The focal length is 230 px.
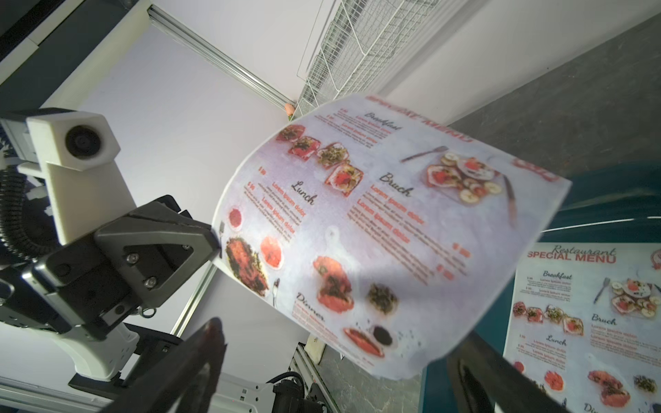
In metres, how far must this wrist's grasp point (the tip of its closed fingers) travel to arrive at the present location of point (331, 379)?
0.588

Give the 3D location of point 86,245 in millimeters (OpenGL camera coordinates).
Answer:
(-153, -26, -144)

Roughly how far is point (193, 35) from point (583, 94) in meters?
1.066

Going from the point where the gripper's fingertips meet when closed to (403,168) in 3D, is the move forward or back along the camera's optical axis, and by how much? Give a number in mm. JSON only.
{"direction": "forward", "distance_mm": 21}

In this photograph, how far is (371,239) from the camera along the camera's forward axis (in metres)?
0.101

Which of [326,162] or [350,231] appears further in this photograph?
[326,162]

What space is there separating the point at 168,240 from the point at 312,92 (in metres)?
0.740

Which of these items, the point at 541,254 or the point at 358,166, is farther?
the point at 541,254

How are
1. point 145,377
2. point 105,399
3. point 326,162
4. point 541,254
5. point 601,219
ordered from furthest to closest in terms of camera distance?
point 105,399
point 541,254
point 601,219
point 326,162
point 145,377

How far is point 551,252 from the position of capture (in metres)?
0.290

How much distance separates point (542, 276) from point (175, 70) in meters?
1.094

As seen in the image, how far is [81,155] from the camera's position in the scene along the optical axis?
0.149 metres

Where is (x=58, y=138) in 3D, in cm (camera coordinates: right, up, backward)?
(-16.6, 3.5, -14.0)

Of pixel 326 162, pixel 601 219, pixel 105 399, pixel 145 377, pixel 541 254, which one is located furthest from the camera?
pixel 105 399

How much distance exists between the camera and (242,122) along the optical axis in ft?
2.845

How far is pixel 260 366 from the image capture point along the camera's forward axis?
0.786m

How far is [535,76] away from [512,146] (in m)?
0.162

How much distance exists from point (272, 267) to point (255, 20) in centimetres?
76.6

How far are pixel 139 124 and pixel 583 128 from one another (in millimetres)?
1077

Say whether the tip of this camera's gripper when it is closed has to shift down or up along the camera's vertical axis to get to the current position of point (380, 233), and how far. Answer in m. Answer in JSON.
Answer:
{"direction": "up", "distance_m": 0.037}

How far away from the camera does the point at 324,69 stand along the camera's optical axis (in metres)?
0.701

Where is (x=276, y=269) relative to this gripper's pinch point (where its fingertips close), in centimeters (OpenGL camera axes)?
(-2.9, 1.8, -2.3)

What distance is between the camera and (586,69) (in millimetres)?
364

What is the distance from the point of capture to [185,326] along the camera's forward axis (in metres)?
0.719

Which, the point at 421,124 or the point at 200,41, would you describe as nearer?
the point at 421,124

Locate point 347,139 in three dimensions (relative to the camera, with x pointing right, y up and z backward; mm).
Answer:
(9, 33, -134)

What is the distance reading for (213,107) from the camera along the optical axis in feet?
2.750
